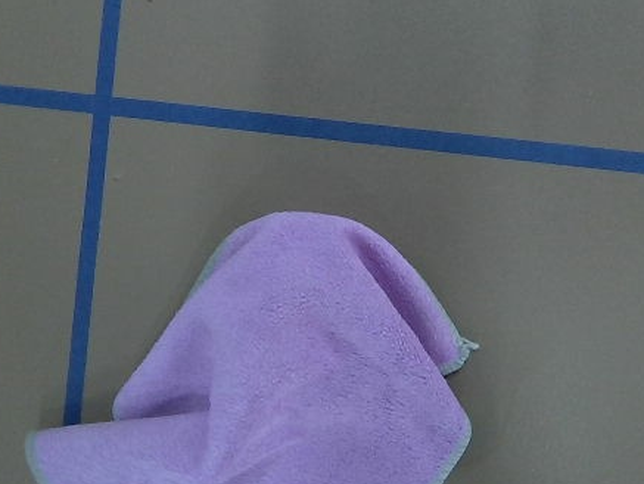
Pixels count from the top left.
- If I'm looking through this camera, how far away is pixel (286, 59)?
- ~348 millimetres
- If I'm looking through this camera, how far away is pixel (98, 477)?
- ~342 millimetres
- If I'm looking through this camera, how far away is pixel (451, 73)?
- ~332 millimetres
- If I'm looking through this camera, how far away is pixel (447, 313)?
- ~341 millimetres
